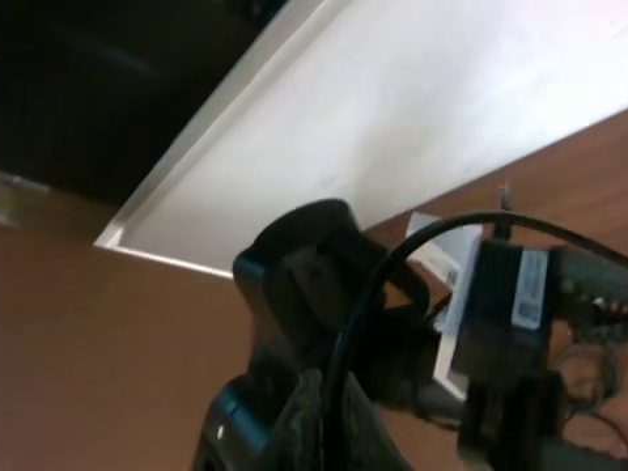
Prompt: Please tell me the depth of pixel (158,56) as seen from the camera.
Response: 102.1cm.

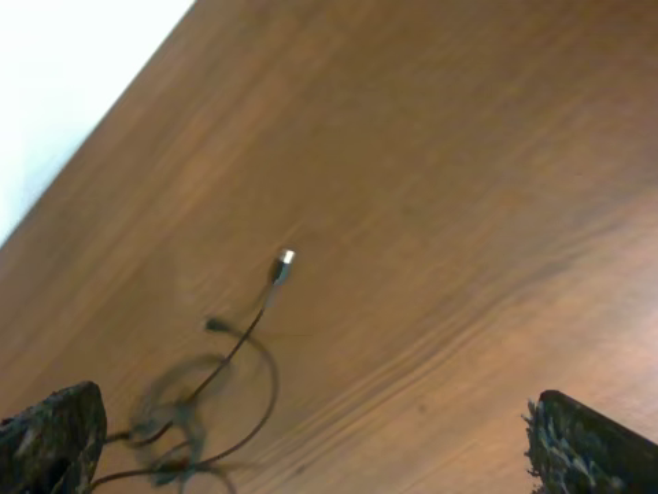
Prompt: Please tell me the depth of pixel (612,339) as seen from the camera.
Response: 35.4cm.

